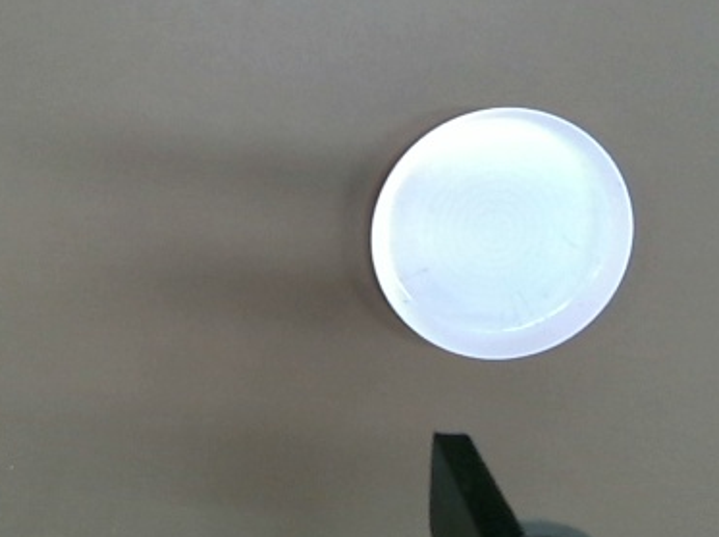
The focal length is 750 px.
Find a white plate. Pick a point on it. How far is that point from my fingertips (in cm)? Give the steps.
Where the fingertips would meet: at (219, 451), depth ~ 16.4 cm
White plate: at (502, 226), depth ~ 54.2 cm
Forward = object depth - fingertip depth = 54.2 - 16.4 = 37.8 cm
Right of the fingertips ~ 18.0 cm
Down from the fingertips ~ -2.6 cm
Total distance = sqrt(forward**2 + right**2 + down**2) = sqrt(37.8**2 + 18.0**2 + (-2.6)**2) = 41.9 cm
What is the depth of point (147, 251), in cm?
56.0
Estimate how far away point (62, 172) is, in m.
0.551
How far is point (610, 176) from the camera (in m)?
0.523
